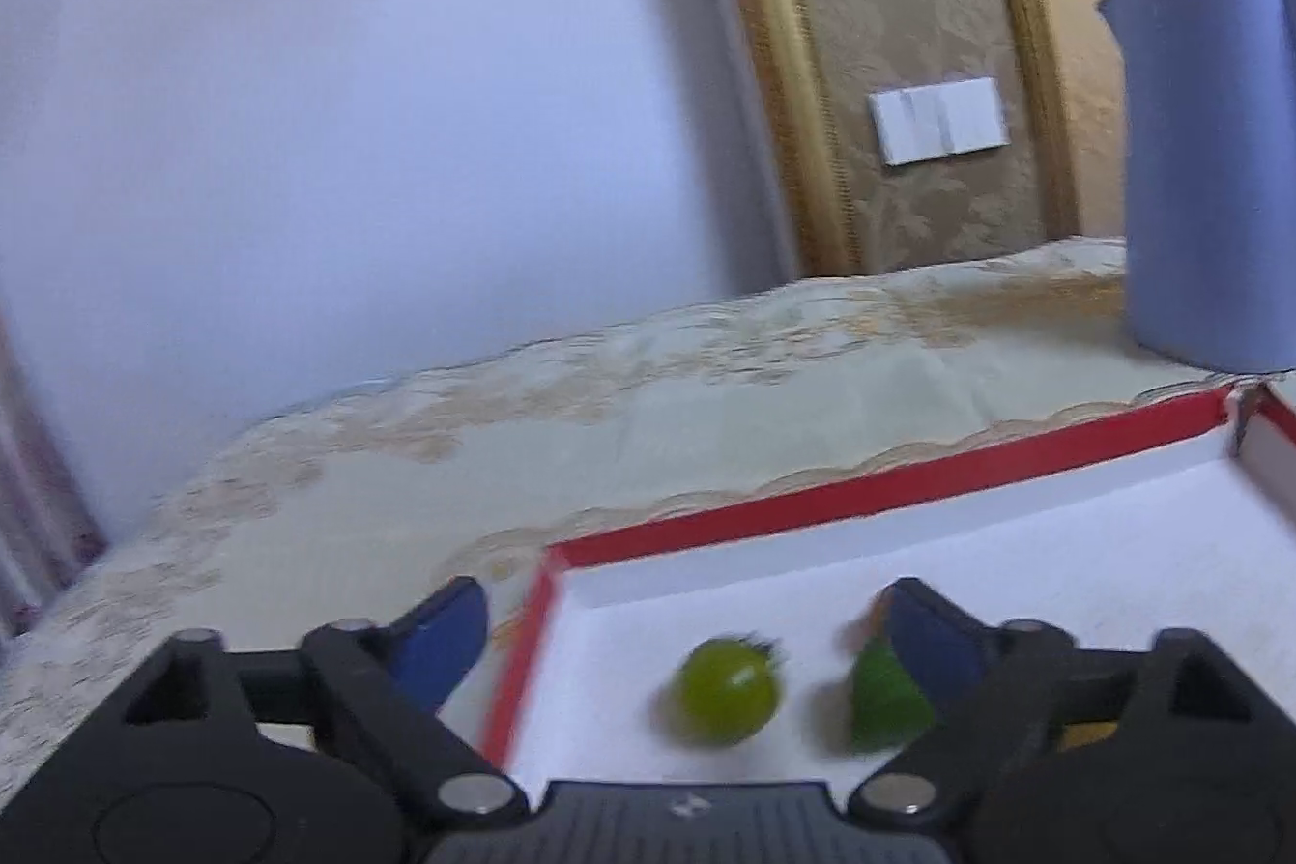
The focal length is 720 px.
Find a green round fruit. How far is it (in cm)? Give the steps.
Pixel: (727, 684)
Opposite edges: (676, 697), (778, 683)
Size in pixels = sqrt((778 - 676)^2 + (697 - 683)^2) = 103 px
Real size: about 3.1 cm
Distance = focal length * real size / size in pixels = 720 * 3.1 / 103 = 21.7 cm
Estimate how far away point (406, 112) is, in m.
0.801
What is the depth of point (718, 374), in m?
0.491
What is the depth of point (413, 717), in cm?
7.4
